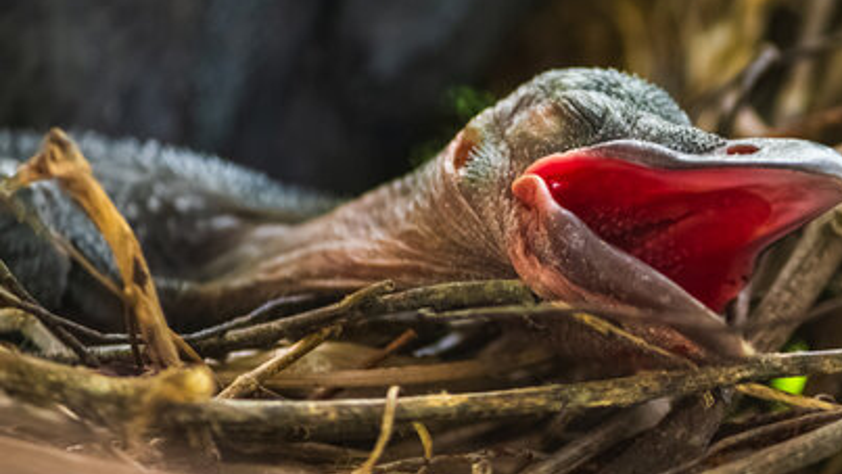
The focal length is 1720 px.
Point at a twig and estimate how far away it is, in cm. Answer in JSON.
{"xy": [354, 314], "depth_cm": 15.7}
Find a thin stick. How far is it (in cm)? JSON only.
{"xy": [276, 364], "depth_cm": 15.6}
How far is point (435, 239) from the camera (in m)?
0.185
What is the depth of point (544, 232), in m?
0.157
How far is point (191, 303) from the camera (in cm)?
20.0
